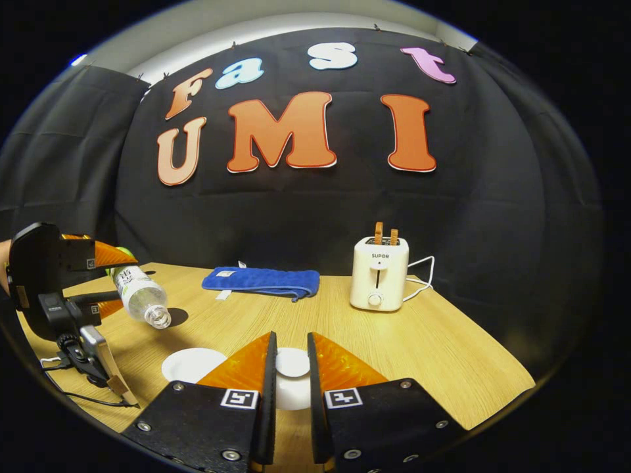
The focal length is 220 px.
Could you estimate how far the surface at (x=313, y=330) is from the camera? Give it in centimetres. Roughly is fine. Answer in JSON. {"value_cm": 34}
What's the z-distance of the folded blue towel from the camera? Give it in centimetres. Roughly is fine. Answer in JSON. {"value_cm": 53}
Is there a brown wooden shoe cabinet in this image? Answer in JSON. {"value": false}
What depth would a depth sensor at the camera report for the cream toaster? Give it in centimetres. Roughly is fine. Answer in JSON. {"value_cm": 39}
